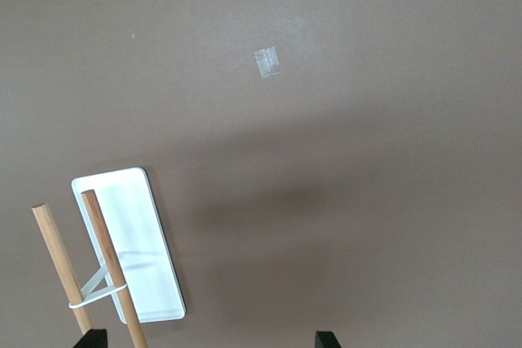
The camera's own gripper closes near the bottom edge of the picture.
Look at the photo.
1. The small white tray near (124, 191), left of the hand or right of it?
left
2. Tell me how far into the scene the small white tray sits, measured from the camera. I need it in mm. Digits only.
479
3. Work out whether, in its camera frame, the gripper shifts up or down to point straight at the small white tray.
up
